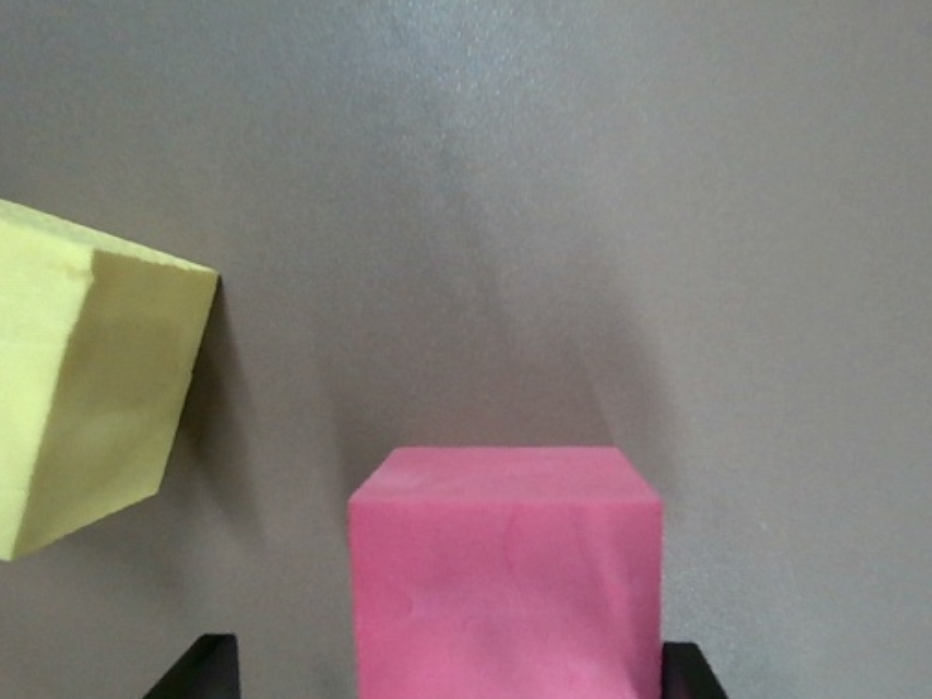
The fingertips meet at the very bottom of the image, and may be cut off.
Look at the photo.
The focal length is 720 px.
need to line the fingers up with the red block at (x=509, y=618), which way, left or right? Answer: right
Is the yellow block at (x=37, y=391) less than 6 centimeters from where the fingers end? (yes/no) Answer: No.
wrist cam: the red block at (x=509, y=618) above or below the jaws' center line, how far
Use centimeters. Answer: up 2.5
